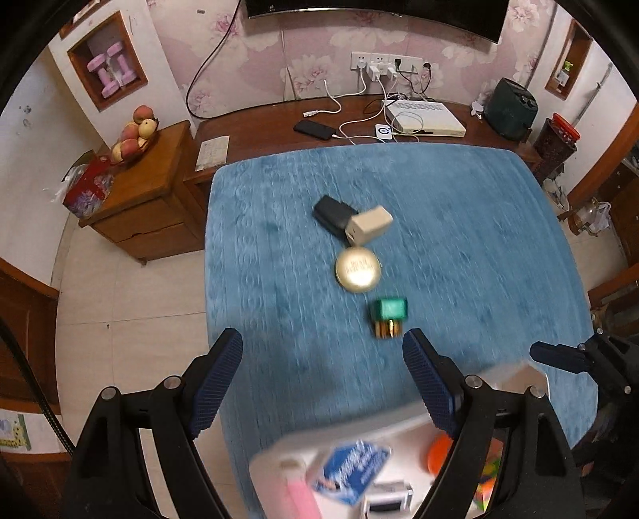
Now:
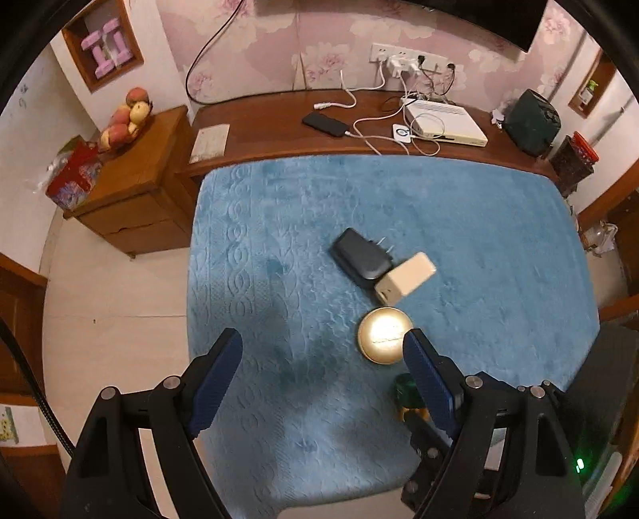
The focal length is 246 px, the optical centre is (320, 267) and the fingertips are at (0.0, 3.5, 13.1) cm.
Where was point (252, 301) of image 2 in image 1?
[256, 252]
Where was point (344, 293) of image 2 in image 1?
[324, 241]
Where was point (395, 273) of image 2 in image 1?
[358, 218]
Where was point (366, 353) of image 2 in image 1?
[342, 281]
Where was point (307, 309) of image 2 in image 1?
[296, 254]
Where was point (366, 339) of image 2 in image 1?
[341, 271]
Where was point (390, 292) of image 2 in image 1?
[355, 232]
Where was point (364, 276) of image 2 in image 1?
[337, 226]
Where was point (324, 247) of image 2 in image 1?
[309, 211]
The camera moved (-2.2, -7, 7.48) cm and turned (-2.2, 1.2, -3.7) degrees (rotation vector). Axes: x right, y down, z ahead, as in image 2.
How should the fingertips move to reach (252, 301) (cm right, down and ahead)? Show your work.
In image 1: (256, 252)
Lens distortion: small
Without the rotation = (256, 252) rotated by (2.2, -1.2, 3.7) degrees = (252, 238)
Parallax in y = 238 - 301 = -63 px
Pixels from centre = 238 - 267 = -29 px
Depth = (focal length * move down - pixels from centre * move ahead) / parallax = (246 * (-7) - (-29) * 7.48) / (-63) = (-1722 - (-216.92)) / (-63) = -1505.08 / (-63) = 23.9 cm
Right of the camera: about -6.8 cm
Down from the camera: about 3.4 cm
From the fingertips = (right, down, depth) - fingertips = (-6.8, 3.4, 23.9) - (0.0, 3.5, 13.1) = (-6.8, -0.1, 10.8) cm
Would the fingertips close on that exact spot? no
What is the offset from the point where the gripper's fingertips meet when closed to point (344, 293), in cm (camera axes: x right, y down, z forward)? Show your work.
In image 1: (324, 241)
Lens distortion: small
Without the rotation = (324, 241) rotated by (2.2, -1.2, 3.7) degrees = (321, 232)
Parallax in y = 232 - 293 = -61 px
Pixels from centre = 232 - 267 = -35 px
Depth = (focal length * move down - pixels from centre * move ahead) / parallax = (246 * (-7) - (-35) * 7.48) / (-61) = (-1722 - (-261.8)) / (-61) = -1460.2 / (-61) = 23.9 cm
Right of the camera = (x - centre x) * depth / focal length = (344 - 320) * 23.9 / 246 = 2.3 cm
Down from the camera = (y - centre y) * depth / focal length = (293 - 267) * 23.9 / 246 = 2.5 cm
From the fingertips = (right, down, depth) - fingertips = (2.3, 2.5, 23.9) - (0.0, 3.5, 13.1) = (2.3, -1.0, 10.8) cm
Would the fingertips close on that exact spot? no
